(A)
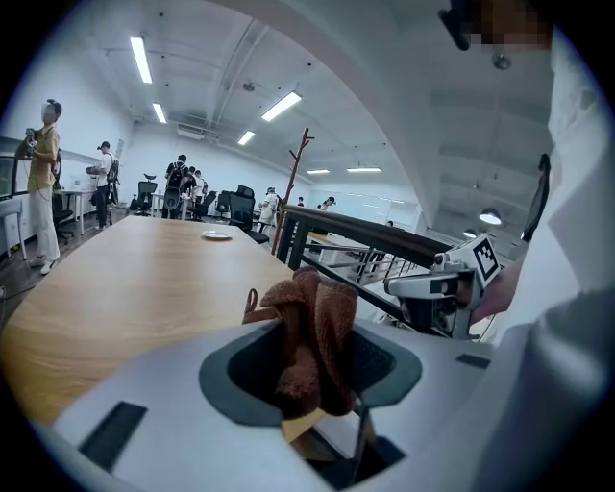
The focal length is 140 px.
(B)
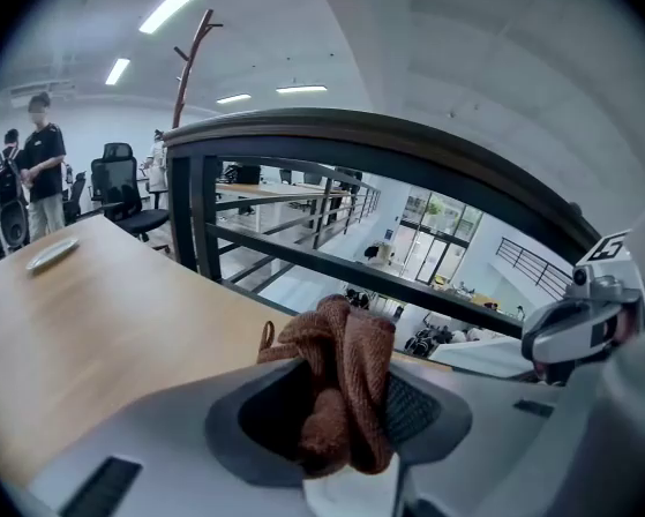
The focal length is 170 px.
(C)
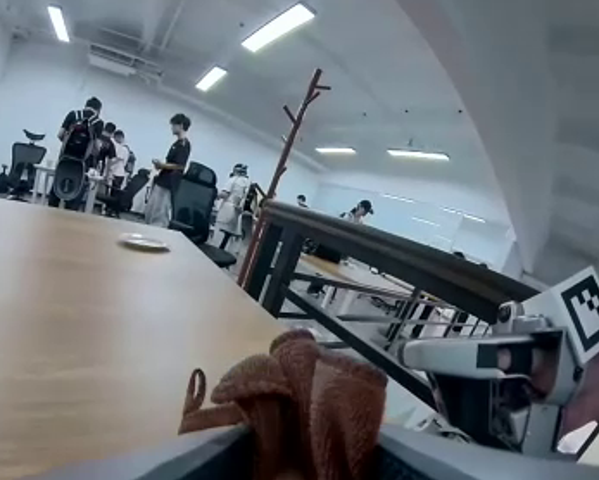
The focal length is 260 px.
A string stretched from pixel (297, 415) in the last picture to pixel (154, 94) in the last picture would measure 597.7 centimeters.
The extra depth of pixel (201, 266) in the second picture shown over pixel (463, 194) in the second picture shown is 27.5 centimeters.
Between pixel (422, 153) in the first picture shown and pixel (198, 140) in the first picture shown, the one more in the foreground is pixel (422, 153) in the first picture shown.
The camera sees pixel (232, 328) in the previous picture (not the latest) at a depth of 18.6 centimeters.
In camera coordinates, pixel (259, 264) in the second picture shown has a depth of 91.9 centimeters.
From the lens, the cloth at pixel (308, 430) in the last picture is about 7.7 centimeters away.
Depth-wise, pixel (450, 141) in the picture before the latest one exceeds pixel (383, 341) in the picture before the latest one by 8.8 centimeters.
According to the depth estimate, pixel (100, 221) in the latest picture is 84.3 centimeters from the camera.
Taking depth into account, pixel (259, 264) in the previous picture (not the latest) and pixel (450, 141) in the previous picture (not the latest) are 92.5 centimeters apart.
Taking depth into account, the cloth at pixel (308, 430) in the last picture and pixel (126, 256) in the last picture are 69.3 centimeters apart.
